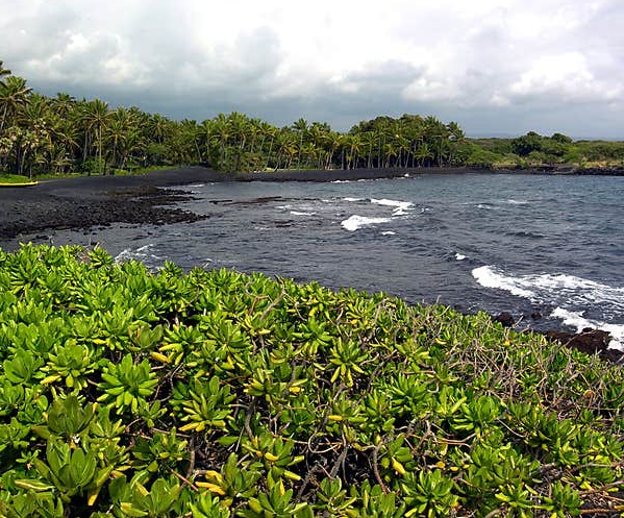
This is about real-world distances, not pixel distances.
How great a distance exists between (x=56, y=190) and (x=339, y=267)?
38.6 metres

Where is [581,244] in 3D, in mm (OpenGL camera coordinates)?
(15497, 852, -30555)

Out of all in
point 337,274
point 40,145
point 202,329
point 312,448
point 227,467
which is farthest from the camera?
point 40,145

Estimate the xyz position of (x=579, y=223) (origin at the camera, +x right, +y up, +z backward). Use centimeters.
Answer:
(1981, 265, -3933)

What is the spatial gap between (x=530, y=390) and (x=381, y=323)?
4.63 feet

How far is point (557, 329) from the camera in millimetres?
15271

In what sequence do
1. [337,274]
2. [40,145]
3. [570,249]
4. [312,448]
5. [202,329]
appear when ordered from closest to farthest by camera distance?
[312,448]
[202,329]
[337,274]
[570,249]
[40,145]

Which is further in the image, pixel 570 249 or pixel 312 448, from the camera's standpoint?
pixel 570 249

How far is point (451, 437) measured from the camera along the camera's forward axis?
385 centimetres

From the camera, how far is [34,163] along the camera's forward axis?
61681mm

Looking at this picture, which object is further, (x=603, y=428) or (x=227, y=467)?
(x=603, y=428)

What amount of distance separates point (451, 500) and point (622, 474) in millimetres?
1840

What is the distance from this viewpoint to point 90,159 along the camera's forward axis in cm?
7041

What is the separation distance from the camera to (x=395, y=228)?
3555 cm

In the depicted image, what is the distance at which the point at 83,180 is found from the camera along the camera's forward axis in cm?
6010

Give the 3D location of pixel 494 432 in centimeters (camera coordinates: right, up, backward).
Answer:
(124, -119, -362)

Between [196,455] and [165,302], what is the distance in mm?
1704

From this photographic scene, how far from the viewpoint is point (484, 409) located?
3.79 metres

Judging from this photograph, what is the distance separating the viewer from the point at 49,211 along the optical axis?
37.5 metres

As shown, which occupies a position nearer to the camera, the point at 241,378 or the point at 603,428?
the point at 241,378

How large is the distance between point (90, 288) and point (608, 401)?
531cm

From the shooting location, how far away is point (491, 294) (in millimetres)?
19482

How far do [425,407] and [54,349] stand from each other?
2511 mm
